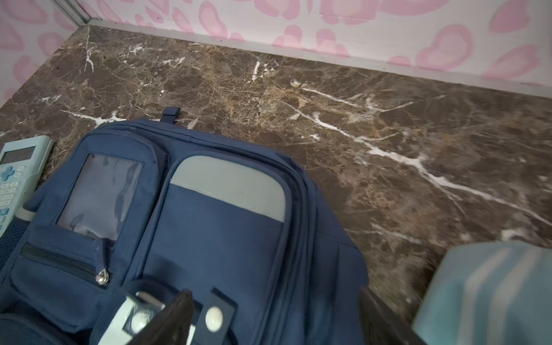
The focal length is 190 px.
Question: Tell me the distance between the camera and the bag near (223, 233). (in cm)
Answer: 16.0 cm

Question: To center the gripper on the bag near (223, 233), go left or right?
Answer: Left

